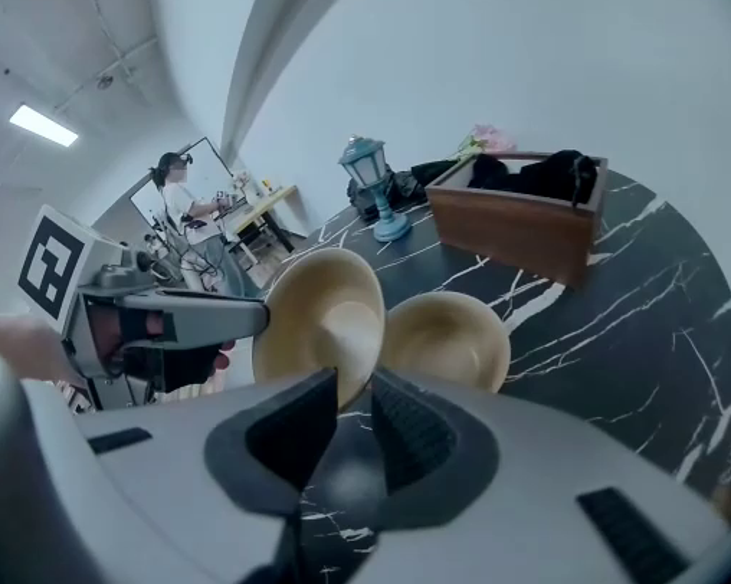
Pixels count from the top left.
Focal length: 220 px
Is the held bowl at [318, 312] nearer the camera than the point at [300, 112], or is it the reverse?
The held bowl at [318, 312]

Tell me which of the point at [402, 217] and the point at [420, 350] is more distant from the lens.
The point at [402, 217]

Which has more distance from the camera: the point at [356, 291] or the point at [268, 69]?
The point at [268, 69]

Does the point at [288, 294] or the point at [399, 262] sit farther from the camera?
The point at [399, 262]

